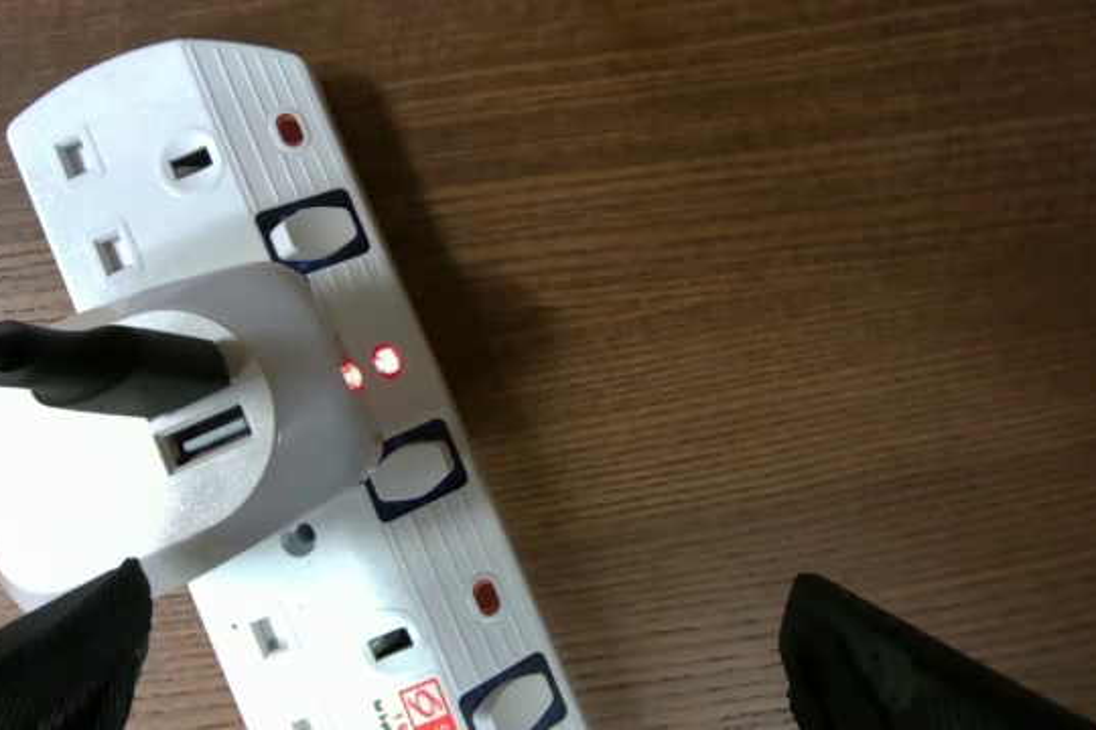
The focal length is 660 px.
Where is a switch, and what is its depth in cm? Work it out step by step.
Location: (313, 234)
Edge pixels: (276, 252), (349, 215)
Size in the image = sqrt((349 - 276)**2 + (252 - 215)**2) = 82 px
Physical size ~ 1.8 cm
Distance = focal length * physical size / size in the image = 660 * 1.8 / 82 = 14.5 cm
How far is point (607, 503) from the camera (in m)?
0.159
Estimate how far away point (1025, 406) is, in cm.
15.7
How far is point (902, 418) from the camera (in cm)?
15.8
